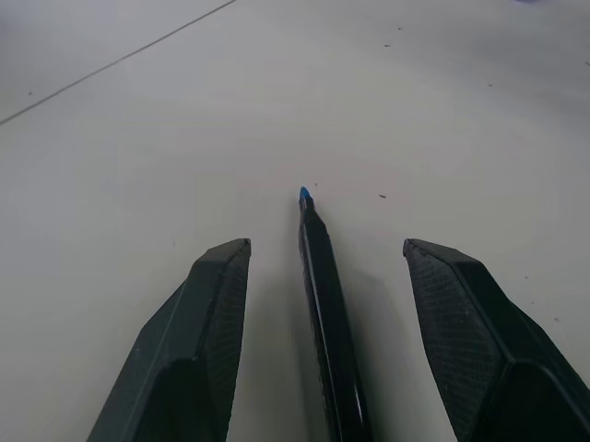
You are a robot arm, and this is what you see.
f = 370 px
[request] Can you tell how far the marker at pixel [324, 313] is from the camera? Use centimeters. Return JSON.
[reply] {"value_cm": 10.4}
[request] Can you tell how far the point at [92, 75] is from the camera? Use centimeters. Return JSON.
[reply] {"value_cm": 17.2}
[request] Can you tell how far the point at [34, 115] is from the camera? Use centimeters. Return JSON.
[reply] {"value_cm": 15.2}
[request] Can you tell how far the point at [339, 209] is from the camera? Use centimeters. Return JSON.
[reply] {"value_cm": 13.2}
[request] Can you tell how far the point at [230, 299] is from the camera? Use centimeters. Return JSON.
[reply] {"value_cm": 8.3}
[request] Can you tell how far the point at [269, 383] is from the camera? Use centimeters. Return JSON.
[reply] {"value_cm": 9.5}
